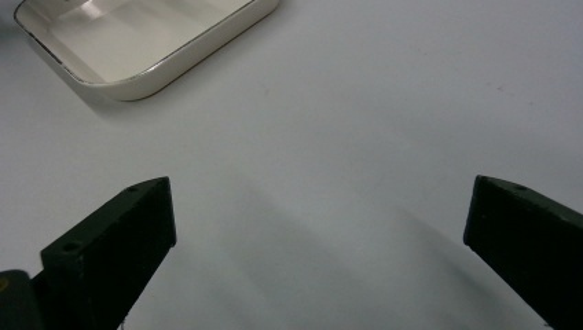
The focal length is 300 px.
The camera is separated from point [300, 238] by 12 cm.
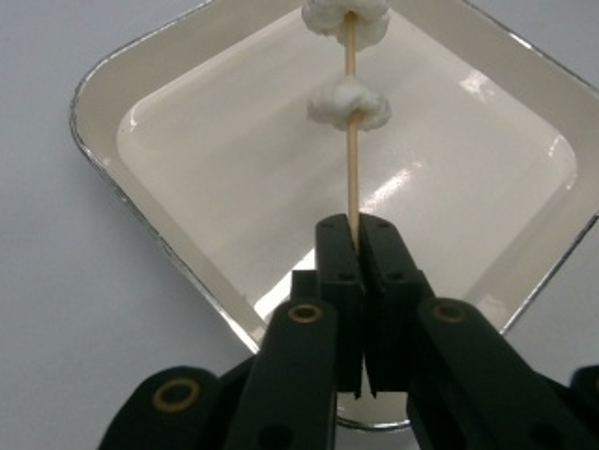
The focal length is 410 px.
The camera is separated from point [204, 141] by 15 cm.
